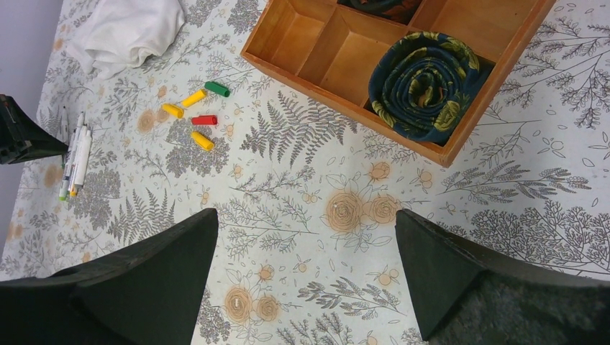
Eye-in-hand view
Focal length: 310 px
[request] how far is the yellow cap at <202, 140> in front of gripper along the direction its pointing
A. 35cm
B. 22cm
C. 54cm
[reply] B
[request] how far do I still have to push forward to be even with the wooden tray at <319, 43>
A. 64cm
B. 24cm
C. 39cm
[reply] B
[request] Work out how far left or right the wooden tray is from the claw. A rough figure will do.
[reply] right 1cm
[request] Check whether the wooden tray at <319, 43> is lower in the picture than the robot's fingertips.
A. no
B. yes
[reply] A
